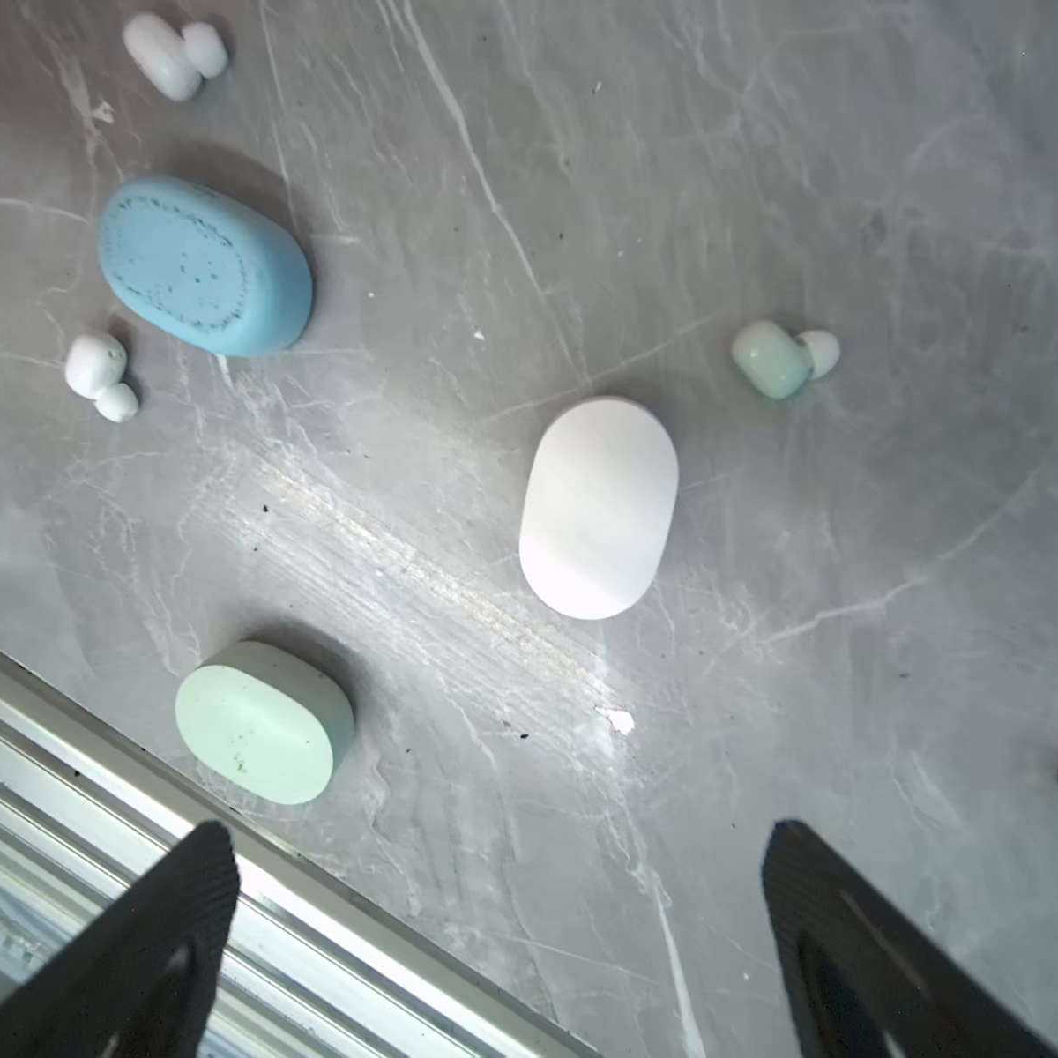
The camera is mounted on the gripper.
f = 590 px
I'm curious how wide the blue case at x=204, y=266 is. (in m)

approximately 0.039 meters

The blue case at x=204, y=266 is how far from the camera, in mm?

approximately 164 millimeters

